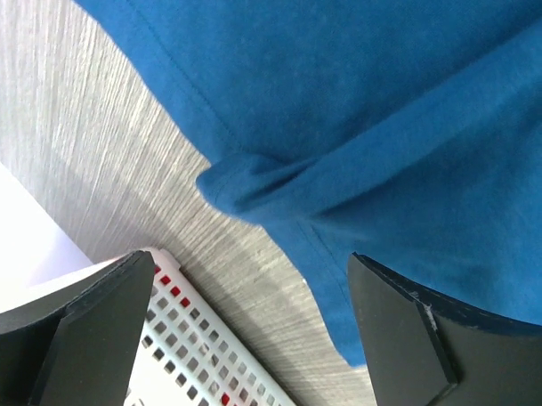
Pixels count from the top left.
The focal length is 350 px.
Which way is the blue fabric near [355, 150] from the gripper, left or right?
right
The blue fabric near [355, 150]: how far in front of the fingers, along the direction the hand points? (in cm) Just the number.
1.3
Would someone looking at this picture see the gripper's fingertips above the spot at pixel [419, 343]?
yes
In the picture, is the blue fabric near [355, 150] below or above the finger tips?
above
